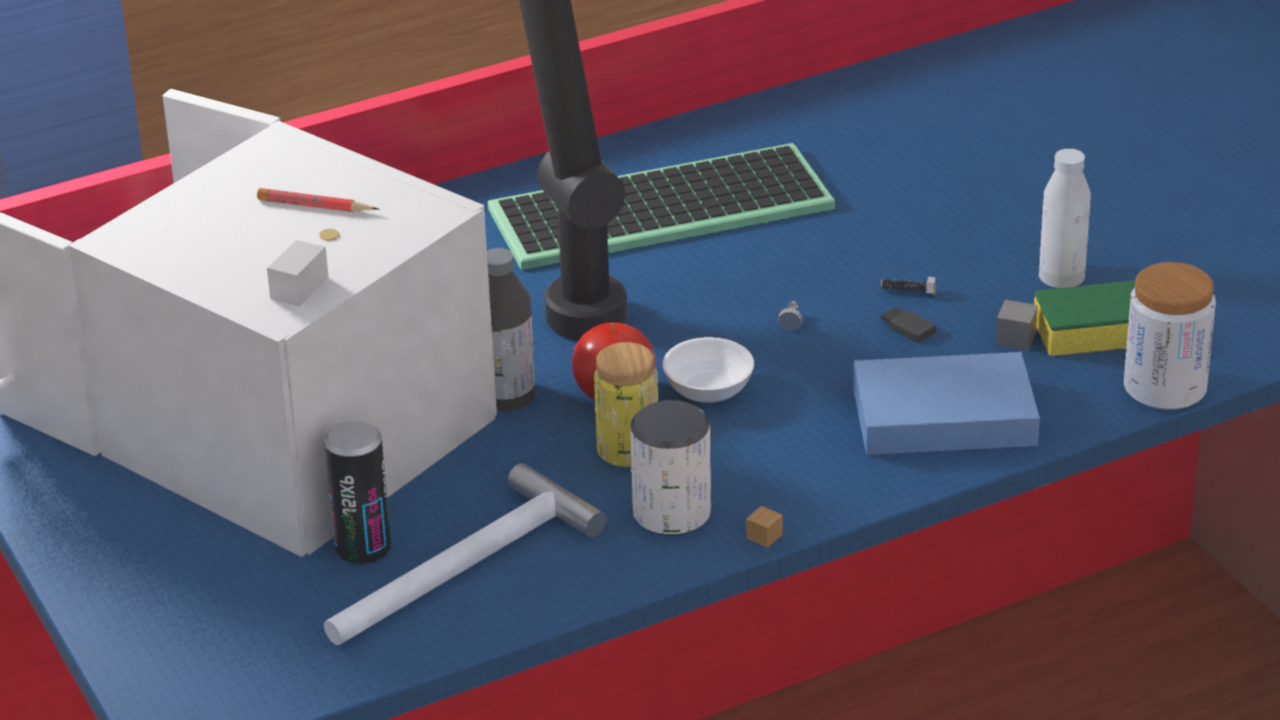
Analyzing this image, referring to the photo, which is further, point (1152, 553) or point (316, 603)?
point (1152, 553)

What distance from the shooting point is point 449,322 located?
2.94 meters

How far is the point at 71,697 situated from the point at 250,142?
845mm

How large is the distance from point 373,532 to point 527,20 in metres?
0.52

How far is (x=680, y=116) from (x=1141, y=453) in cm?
103.2

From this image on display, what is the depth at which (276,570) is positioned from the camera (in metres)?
2.87

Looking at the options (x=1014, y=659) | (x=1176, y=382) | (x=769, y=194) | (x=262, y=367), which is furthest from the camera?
(x=1014, y=659)

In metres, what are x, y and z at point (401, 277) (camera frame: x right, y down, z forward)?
(-0.222, -0.077, 2.852)

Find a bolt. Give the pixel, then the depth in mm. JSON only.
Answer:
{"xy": [911, 286], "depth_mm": 3216}

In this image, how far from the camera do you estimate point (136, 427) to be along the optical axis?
9.706 feet

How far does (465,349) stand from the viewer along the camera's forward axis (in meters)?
2.98

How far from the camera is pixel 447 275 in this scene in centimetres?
290.9

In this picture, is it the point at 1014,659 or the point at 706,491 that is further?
the point at 1014,659

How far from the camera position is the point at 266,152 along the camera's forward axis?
301.4 cm

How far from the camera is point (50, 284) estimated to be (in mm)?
2919

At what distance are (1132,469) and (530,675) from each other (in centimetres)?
92.5

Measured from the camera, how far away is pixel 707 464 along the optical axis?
9.423 ft

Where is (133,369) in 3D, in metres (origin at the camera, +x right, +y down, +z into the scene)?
(-0.481, 0.009, 2.914)
